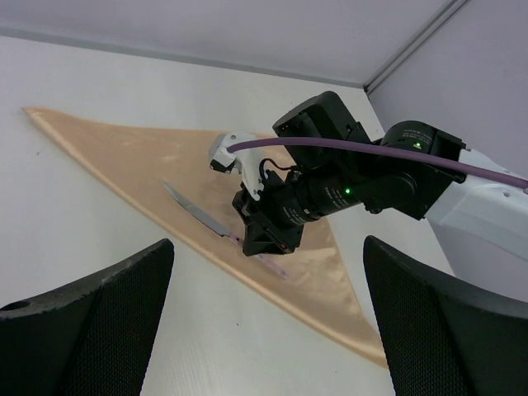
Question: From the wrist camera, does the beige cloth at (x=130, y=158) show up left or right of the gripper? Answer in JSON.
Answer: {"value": "left"}

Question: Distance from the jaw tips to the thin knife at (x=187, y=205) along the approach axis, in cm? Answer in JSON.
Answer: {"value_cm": 23.1}

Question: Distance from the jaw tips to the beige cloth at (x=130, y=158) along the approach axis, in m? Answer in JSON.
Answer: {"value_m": 0.277}

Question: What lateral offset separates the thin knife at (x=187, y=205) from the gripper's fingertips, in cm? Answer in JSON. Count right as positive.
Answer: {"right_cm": -12.3}

